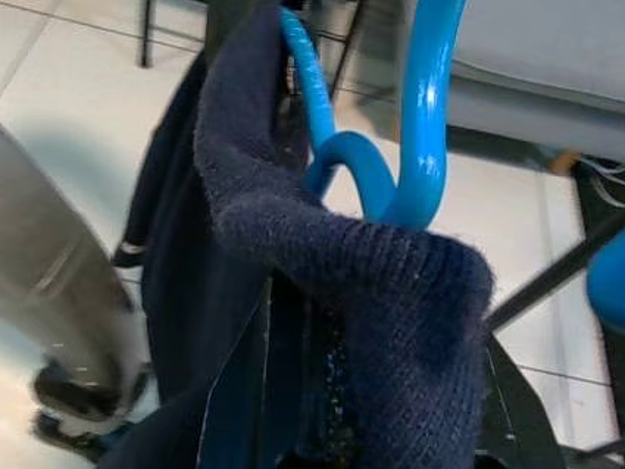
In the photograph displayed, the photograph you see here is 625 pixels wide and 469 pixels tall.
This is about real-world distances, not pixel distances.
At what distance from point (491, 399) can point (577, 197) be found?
1217mm

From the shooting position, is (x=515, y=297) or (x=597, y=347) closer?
(x=515, y=297)

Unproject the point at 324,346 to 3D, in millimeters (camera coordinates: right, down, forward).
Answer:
(1, 13, 71)

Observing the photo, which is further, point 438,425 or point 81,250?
point 81,250

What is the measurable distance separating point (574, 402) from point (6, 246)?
892 millimetres

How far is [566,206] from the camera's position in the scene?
115.5cm

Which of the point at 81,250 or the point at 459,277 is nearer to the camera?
the point at 459,277

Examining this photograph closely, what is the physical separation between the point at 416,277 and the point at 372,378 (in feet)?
0.037

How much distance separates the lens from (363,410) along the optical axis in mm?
62

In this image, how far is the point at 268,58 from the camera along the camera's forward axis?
15.3 centimetres

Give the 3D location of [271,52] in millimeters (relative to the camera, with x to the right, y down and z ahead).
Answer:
(-11, -49, 156)

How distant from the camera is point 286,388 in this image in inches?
2.63

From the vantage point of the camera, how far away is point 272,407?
6.5cm

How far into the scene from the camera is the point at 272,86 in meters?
0.148

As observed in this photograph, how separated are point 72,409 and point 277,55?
0.456m

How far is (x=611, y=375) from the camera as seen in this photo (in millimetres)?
989

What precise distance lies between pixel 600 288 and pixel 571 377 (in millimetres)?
1012

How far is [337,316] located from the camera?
68 millimetres

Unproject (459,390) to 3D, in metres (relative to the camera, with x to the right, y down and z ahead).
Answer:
(0.015, 0.016, 0.061)

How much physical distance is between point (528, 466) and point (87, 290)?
39.3 cm

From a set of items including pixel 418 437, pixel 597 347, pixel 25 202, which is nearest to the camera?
pixel 418 437

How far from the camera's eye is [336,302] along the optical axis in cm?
6.6

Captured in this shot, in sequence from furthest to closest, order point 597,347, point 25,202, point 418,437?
1. point 597,347
2. point 25,202
3. point 418,437
